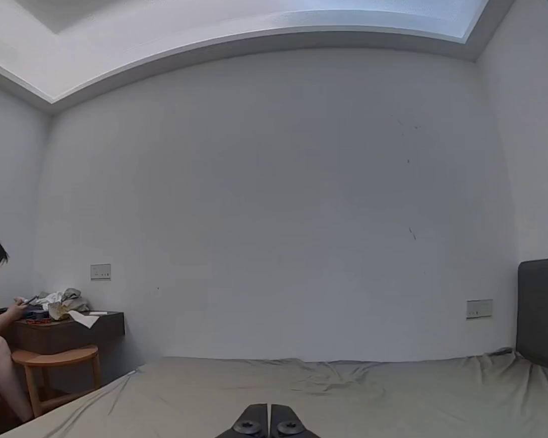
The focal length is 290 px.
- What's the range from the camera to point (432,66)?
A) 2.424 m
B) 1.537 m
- B
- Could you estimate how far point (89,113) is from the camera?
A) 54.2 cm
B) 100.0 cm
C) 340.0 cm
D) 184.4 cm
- D
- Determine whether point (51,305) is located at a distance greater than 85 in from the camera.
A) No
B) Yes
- A
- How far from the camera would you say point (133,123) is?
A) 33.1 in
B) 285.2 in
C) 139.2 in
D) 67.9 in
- D
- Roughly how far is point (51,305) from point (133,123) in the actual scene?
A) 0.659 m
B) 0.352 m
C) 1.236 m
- C
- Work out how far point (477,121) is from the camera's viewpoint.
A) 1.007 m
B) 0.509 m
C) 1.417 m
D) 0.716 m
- C
